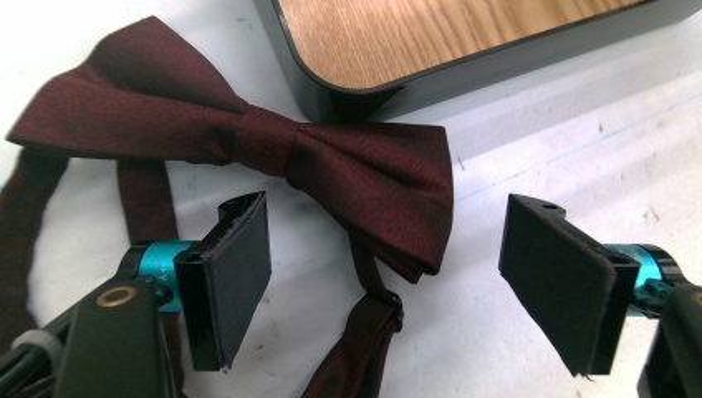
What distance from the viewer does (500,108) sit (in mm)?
143

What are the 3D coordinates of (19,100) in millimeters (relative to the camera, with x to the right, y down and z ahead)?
(-109, -32, 118)

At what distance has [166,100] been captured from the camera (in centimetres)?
10.1

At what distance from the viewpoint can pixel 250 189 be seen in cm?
12.2

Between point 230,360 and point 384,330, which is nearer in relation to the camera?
point 230,360

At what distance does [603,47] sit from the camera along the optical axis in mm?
156

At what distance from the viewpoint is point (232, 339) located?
0.074 m

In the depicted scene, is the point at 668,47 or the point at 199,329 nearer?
the point at 199,329

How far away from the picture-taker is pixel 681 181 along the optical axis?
0.148m

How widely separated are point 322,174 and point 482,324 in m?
0.077

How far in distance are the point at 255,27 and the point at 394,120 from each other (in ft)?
0.207

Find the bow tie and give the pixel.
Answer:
[250, 145]

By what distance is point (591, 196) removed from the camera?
0.141m

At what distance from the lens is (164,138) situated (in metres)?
0.097

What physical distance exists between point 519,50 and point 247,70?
9.4 cm

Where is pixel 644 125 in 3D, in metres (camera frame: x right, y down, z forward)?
(0.125, -0.031, 0.152)

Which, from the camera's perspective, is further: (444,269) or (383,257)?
(444,269)

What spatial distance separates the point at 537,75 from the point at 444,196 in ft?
0.247
